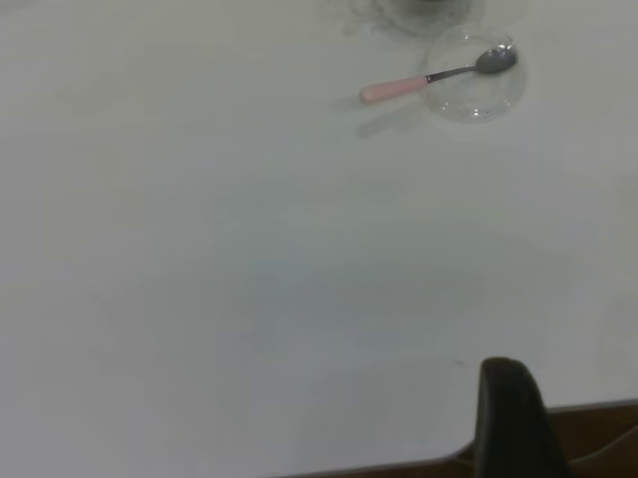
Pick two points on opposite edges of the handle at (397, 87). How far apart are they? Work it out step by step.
Real size ~ 5.6 cm
Endpoints: (360, 97), (426, 80)
Apparent size = sqrt((426 - 360)**2 + (97 - 80)**2) = 68 px
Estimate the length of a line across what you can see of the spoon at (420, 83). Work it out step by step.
Real size ~ 13.2 cm
Endpoints: (363, 101), (516, 54)
Apparent size = sqrt((516 - 363)**2 + (101 - 54)**2) = 160 px
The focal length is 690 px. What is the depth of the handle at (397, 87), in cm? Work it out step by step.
Depth = focal length * real size / apparent size = 690 * 5.6 / 68 = 56.8 cm
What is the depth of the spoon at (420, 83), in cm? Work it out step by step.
Depth = focal length * real size / apparent size = 690 * 13.2 / 160 = 56.9 cm
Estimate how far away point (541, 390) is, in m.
0.46
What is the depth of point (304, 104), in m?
0.57
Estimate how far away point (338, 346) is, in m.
0.48
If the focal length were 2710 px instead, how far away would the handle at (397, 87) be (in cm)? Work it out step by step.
Depth = focal length * real size / apparent size = 2710 * 5.6 / 68 = 223.2 cm
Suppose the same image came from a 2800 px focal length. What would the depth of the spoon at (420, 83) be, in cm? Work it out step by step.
Depth = focal length * real size / apparent size = 2800 * 13.2 / 160 = 231.0 cm
